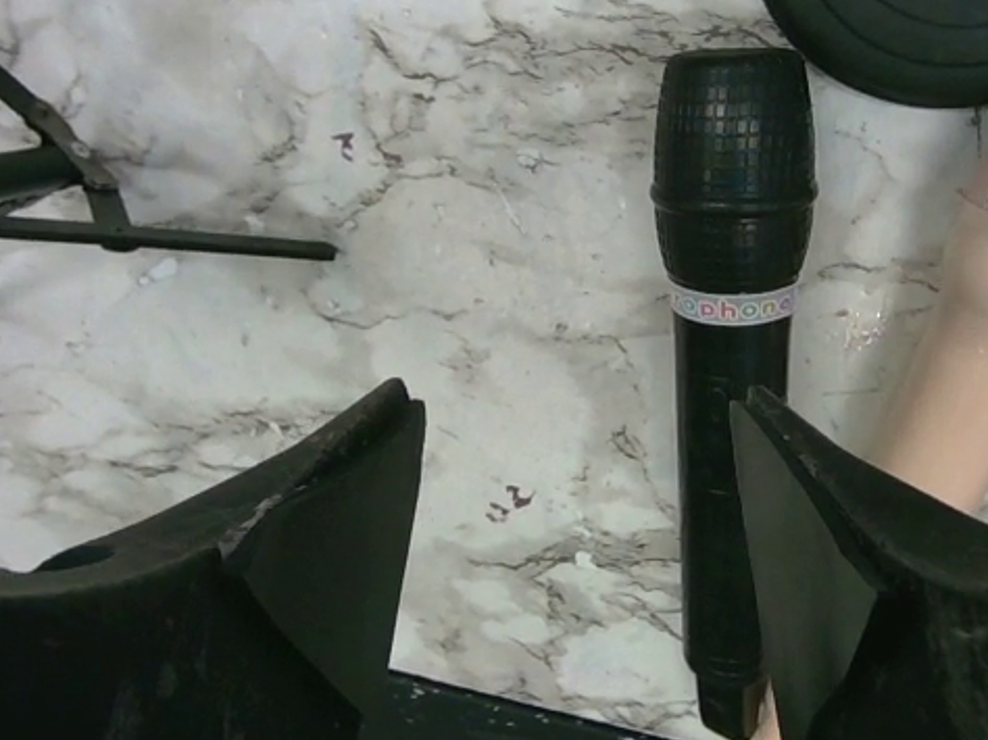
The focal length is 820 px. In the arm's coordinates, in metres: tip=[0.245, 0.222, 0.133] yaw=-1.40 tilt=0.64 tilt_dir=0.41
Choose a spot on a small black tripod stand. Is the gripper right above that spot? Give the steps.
Small black tripod stand: at (13, 178)
Spot straight below the gripper: (655, 268)
Gap right in the image ≈ -0.170 m
Gap up in the image ≈ 0.035 m
Image right, in the arm's axes = (cos(yaw), sin(yaw)) = (cos(-1.40), sin(-1.40)) = (0.170, -0.985)
Image up, in the arm's axes = (-sin(yaw), cos(yaw)) = (0.985, 0.170)
Move = gap right × image right + gap up × image up = -0.170 × (0.170, -0.985) + 0.035 × (0.985, 0.170) = (0.006, 0.173) m
Goal = tip + move = (0.245, 0.222) + (0.006, 0.173) = (0.251, 0.395) m
Length of the move = √(0.006² + 0.173²) = 0.173 m
Lined up (within 0.02 m)? 0.173 ≥ 0.02, so no
